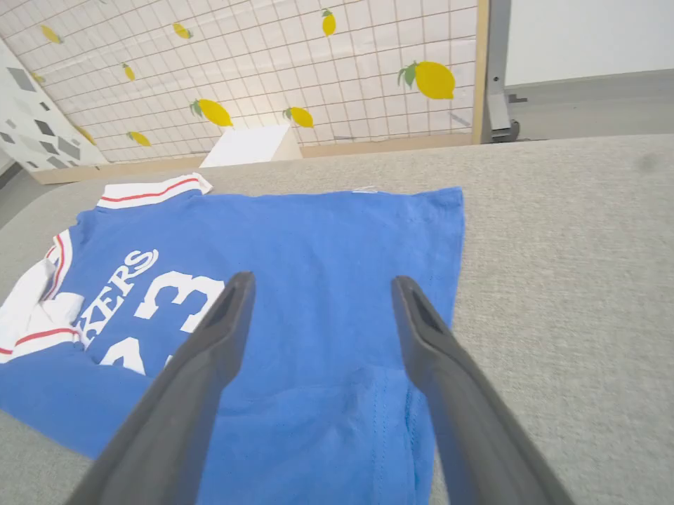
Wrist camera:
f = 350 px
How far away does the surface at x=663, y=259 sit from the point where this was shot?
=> Its depth is about 229 mm.
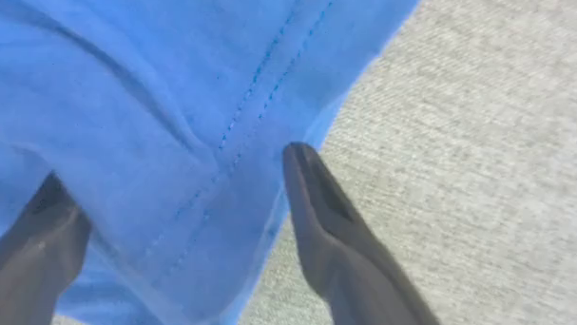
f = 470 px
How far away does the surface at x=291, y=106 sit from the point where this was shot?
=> Its depth is about 109 mm.
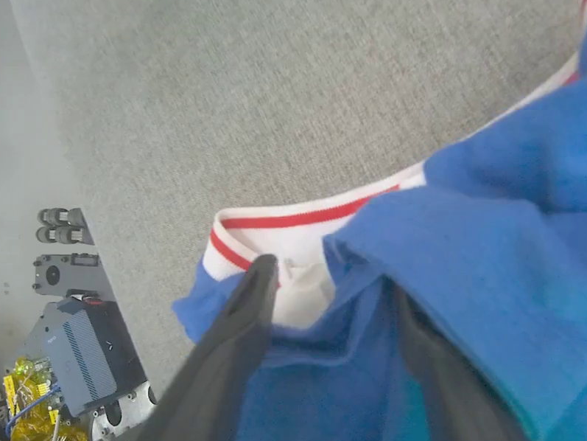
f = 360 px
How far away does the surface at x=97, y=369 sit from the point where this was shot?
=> Its depth is about 445 mm.
